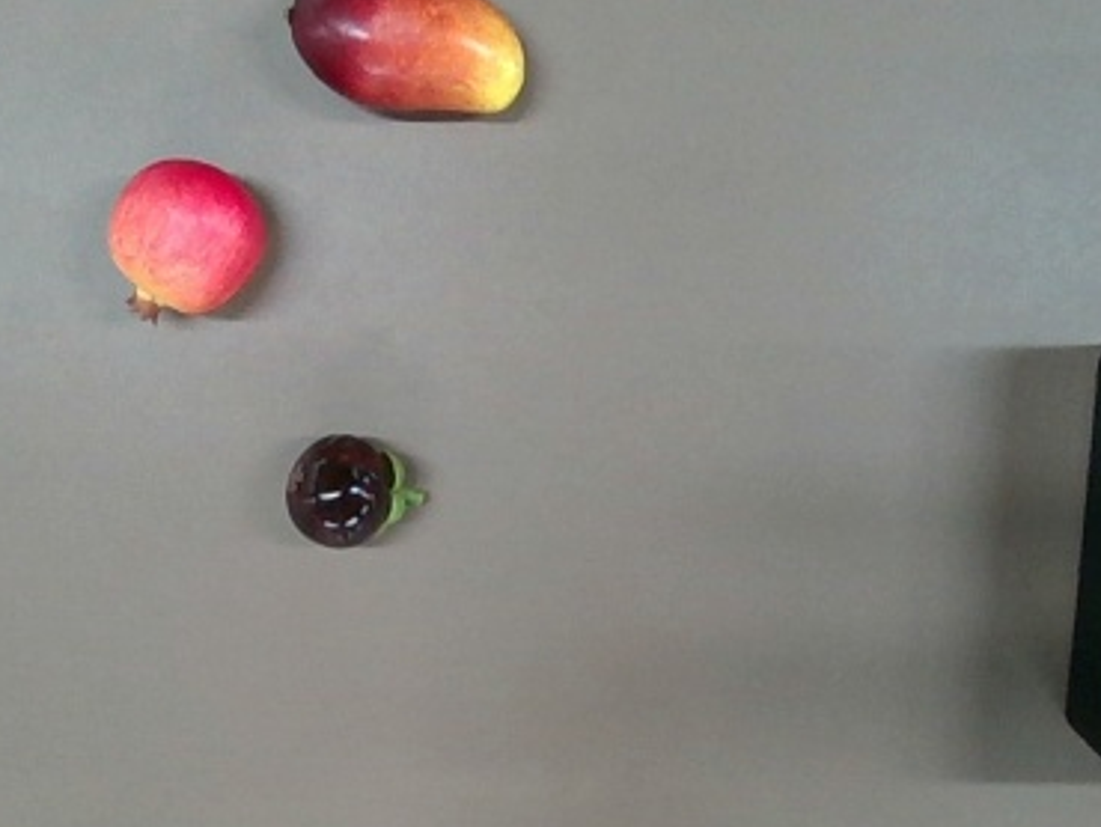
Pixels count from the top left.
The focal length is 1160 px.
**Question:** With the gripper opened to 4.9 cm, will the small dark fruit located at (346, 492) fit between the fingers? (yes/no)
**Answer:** no

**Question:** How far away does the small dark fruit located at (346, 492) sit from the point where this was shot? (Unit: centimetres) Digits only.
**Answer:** 61.5

